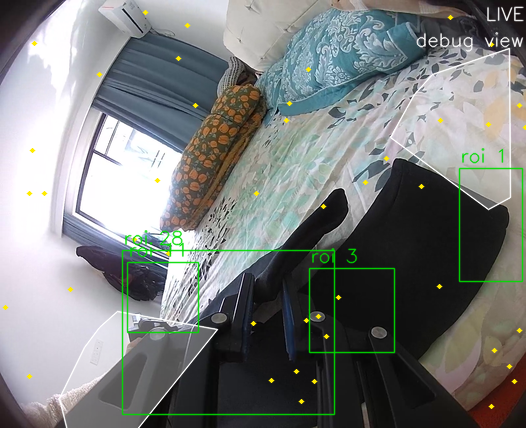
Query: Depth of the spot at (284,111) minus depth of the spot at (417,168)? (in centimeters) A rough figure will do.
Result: about 55cm
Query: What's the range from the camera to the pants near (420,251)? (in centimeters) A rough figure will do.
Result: about 12cm
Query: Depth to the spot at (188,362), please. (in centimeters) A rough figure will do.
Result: about 5cm
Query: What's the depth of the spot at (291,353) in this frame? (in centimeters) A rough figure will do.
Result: about 7cm
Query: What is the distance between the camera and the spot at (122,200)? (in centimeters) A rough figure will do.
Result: about 256cm
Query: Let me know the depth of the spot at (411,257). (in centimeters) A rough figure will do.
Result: about 12cm
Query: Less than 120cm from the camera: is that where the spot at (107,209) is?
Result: no
